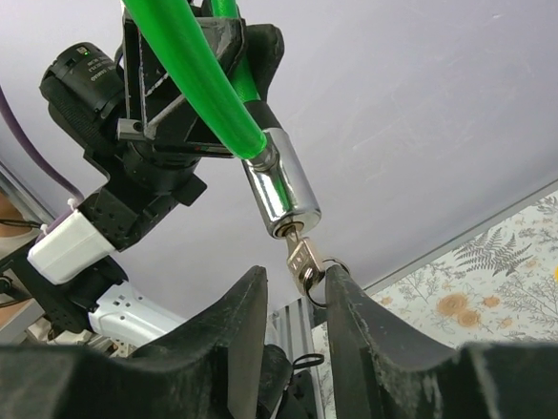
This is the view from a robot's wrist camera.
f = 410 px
(1) What is the distance between the camera and the key near (302, 258) (inches)? Number only.
Solution: 5.8
(2) How far left or right of the fingertips is the key near (302, 258) (inches)?
Solution: 0.1 to the right
